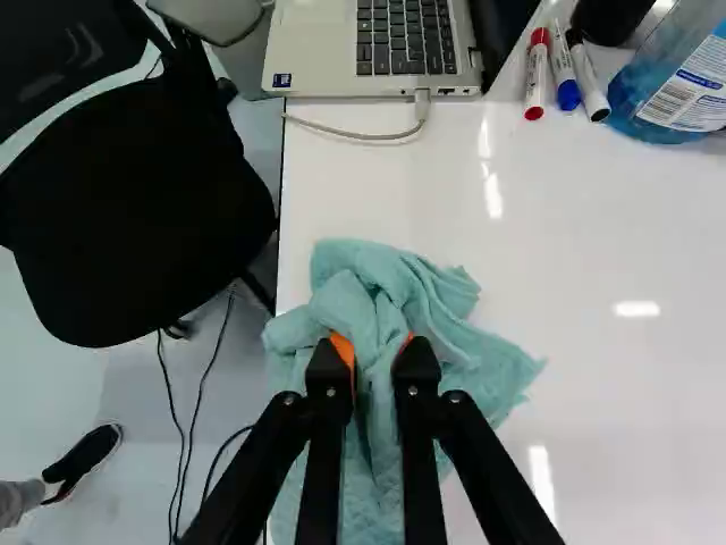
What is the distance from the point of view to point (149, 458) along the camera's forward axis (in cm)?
87.8

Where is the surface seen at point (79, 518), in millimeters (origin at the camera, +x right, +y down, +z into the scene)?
(-955, 770, 829)

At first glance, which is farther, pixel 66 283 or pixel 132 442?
pixel 132 442

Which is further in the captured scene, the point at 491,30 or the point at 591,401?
the point at 491,30

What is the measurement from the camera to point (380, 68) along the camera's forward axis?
26.8cm

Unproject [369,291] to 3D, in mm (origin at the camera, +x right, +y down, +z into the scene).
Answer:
(-1, 4, 147)

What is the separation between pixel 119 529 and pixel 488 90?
4.765ft

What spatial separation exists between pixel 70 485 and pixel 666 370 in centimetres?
142.1

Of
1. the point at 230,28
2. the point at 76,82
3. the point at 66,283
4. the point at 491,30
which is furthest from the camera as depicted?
the point at 76,82

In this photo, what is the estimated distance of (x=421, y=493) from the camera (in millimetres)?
87

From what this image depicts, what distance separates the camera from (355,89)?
0.263 meters

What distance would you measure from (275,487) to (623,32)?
507 mm

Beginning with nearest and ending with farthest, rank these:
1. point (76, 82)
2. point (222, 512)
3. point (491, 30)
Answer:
1. point (222, 512)
2. point (491, 30)
3. point (76, 82)

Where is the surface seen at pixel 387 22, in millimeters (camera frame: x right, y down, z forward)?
(17, -280, 286)

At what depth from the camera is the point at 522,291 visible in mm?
219

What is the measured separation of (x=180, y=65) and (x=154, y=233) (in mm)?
326

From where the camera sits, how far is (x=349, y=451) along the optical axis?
12.6cm

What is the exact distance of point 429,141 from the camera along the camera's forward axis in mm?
259

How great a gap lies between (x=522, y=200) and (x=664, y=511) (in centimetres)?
25.1

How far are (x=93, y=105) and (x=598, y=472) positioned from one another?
947mm

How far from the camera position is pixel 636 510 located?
0.577ft

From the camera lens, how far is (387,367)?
5.00 inches

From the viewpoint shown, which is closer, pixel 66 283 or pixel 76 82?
pixel 66 283
